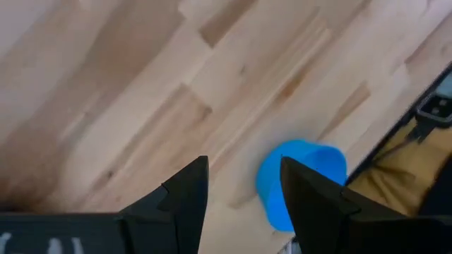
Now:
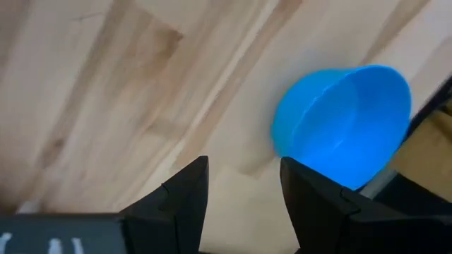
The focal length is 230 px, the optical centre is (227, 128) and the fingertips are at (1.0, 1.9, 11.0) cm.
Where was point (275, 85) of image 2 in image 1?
[264, 147]
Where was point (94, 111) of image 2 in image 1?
[141, 154]
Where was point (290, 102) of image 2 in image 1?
[274, 160]
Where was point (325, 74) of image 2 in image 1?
[296, 144]
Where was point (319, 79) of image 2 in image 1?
[293, 149]
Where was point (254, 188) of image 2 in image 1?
[238, 220]
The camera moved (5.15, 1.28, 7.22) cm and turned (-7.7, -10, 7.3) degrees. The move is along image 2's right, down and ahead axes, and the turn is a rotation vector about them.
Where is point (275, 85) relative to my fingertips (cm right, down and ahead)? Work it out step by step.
Same point in image 1: (264, 147)
Lens distortion: small
Without the rotation = (264, 147) rotated by (7.7, 10, -7.3) degrees = (307, 108)
Disparity in x = 307 − 275 = 32 px
Pixels from centre = 307 − 227 = 80 px
Depth = (focal length × move right − pixels from centre × move ahead) / disparity = (230 × 5.15 − 80 × 7.22) / 32 = (1184.5 − 577.6) / 32 = 606.9 / 32 = 19.0 cm
Right of the camera = (x − centre x) × depth / focal length = (275 − 227) × 19.0 / 230 = 4.0 cm
Down from the camera = (y − centre y) × depth / focal length = (85 − 128) × 19.0 / 230 = -3.6 cm
From the fingertips = (right, down, depth) − fingertips = (4.0, -3.6, 19.0) − (1.0, 1.9, 11.0) = (3.0, -5.5, 8.0) cm
Between the fingers? no
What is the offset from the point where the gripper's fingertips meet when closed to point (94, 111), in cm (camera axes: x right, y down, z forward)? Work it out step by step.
Same point in image 1: (141, 154)
Lens distortion: small
Without the rotation = (141, 154) rotated by (7.7, 10, -7.3) degrees = (187, 130)
Disparity in x = 187 − 94 = 93 px
Pixels from centre = 187 − 227 = -40 px
Depth = (focal length × move right − pixels from centre × move ahead) / disparity = (230 × 5.15 − (-40) × 7.22) / 93 = (1184.5 − (-288.8)) / 93 = 1473.3 / 93 = 15.8 cm
Right of the camera ≈ -9.3 cm
Down from the camera ≈ -1.2 cm
From the fingertips = (right, down, depth) − fingertips = (-9.3, -1.2, 15.8) − (1.0, 1.9, 11.0) = (-10.3, -3.1, 4.8) cm
Between the fingers? no
